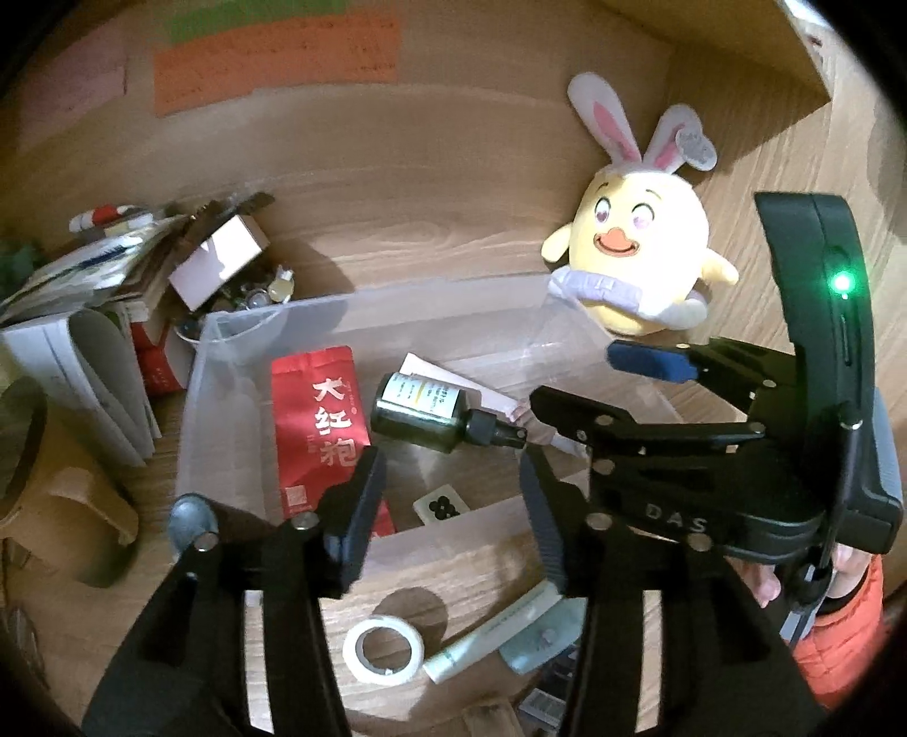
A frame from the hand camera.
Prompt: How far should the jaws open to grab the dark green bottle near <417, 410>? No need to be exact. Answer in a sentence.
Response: From the image, the width of the dark green bottle near <417, 410> is estimated at 4 centimeters.

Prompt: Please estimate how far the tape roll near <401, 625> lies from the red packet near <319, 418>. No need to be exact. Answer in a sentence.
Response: As the crow flies, the tape roll near <401, 625> to the red packet near <319, 418> is 12 centimeters.

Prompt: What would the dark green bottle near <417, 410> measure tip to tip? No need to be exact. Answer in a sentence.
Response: At full length, the dark green bottle near <417, 410> measures close to 10 centimeters.

